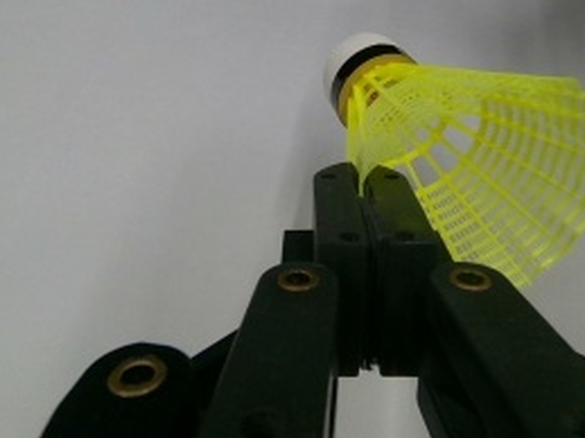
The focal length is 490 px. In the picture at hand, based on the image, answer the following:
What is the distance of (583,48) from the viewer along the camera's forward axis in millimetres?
207

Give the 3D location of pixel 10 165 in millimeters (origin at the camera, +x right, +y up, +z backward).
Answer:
(-108, 20, -193)

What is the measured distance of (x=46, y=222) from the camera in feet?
0.581

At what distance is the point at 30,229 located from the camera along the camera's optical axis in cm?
17.6

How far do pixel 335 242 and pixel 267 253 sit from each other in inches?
3.26

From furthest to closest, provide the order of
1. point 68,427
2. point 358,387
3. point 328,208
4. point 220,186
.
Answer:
point 220,186 → point 358,387 → point 328,208 → point 68,427

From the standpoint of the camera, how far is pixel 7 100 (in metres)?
0.214

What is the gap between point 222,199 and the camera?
0.578ft

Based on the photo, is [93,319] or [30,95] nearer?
[93,319]

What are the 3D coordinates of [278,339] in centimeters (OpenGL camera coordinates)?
(-0.2, -1.5, -6.2)

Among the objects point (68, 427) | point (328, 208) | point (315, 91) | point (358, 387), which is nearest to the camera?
point (68, 427)

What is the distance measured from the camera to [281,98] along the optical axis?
20.3cm

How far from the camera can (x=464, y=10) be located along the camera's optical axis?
22.7cm

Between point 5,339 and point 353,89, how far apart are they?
0.127 meters

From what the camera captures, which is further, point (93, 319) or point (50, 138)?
point (50, 138)

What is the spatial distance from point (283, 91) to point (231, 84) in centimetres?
2.3

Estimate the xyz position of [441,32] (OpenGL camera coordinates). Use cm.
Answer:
(6.9, 8.6, -21.9)

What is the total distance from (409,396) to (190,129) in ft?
0.418

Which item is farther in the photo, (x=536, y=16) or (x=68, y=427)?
(x=536, y=16)

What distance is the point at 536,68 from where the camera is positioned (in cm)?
20.2

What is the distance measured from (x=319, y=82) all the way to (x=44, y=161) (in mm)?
113

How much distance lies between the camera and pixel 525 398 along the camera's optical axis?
0.049 meters
